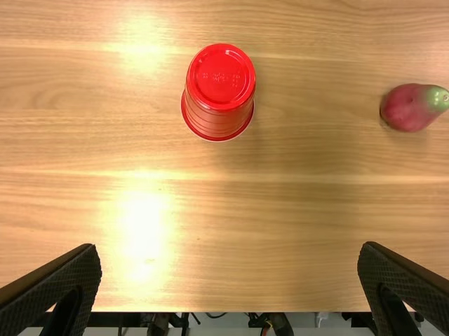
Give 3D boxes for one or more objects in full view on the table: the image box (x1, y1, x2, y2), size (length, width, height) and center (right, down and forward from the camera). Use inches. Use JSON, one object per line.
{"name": "red plastic cup", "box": [181, 44, 255, 141], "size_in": [3.0, 2.9, 4.4], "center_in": [-0.1, -2.8, 11.9]}

